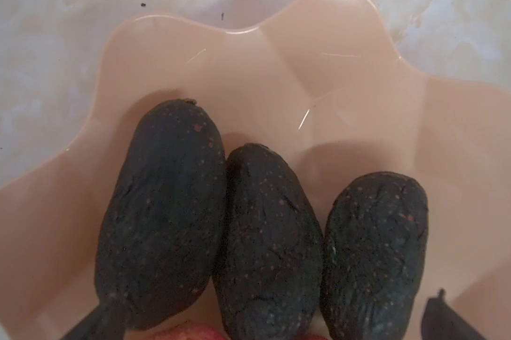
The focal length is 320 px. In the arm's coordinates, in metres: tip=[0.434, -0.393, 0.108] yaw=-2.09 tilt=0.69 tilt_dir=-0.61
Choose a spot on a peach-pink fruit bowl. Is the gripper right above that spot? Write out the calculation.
Peach-pink fruit bowl: at (318, 50)
Going straight down, the gripper lands at: (260, 286)
Error right in the image ≈ 0.030 m
Error up in the image ≈ 0.106 m
Image right, in the arm's axes = (cos(yaw), sin(yaw)) = (cos(-2.09), sin(-2.09)) = (-0.496, -0.868)
Image up, in the arm's axes = (-sin(yaw), cos(yaw)) = (0.868, -0.496)
Move = error right · image right + error up · image up = 0.030 · (-0.496, -0.868) + 0.106 · (0.868, -0.496) = (0.077, -0.079) m
Target = tip + move = (0.434, -0.393) + (0.077, -0.079) = (0.511, -0.472) m
Length of the move = √(0.077² + (-0.079)²) = 0.110 m
Lined up (within 0.02 m)? 0.110 ≥ 0.02, so no
